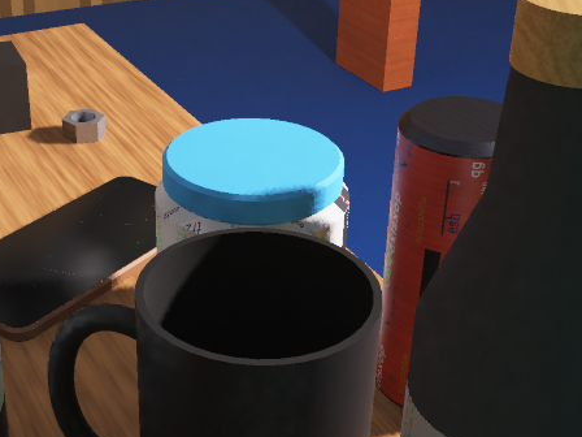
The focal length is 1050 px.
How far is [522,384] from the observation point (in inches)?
10.66

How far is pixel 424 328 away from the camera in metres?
0.29

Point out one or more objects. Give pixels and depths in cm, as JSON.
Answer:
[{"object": "phone", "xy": [65, 258], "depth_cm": 55.9}]

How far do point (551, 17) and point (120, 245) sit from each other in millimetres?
369

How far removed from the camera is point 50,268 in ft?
1.80

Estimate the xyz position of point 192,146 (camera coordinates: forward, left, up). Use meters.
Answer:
(0.483, 0.045, 0.033)

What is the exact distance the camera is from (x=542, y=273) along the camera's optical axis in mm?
266

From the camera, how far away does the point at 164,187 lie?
0.47 metres

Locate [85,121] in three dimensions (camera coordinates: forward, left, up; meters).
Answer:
(0.717, 0.142, 0.067)

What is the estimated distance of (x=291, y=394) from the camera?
1.058 ft

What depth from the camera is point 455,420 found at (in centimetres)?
28.5

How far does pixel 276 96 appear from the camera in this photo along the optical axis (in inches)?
111.07
